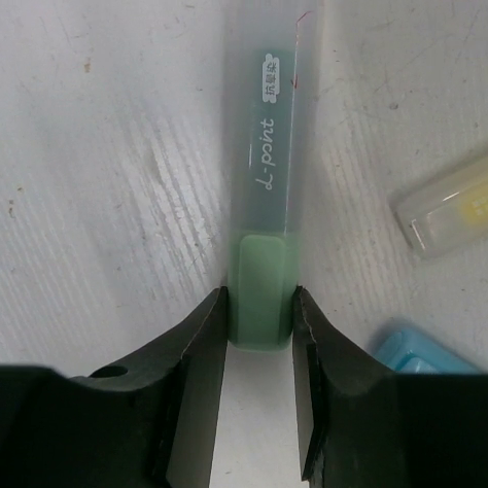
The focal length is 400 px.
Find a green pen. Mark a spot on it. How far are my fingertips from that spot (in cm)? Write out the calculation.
Where the fingertips would meet: at (261, 298), depth: about 14.9 cm
Green pen: at (276, 54), depth: about 11.8 cm
Ahead = object depth - fingertip depth = 11.8 - 14.9 = -3.1 cm
Right of the fingertips: about 0.6 cm
Down from the fingertips: about -7.5 cm
Total distance = sqrt(ahead^2 + right^2 + down^2) = sqrt((-3.1)^2 + 0.6^2 + (-7.5)^2) = 8.1 cm
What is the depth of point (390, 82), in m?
0.128
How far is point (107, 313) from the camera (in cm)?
15.2
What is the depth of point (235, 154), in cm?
13.5
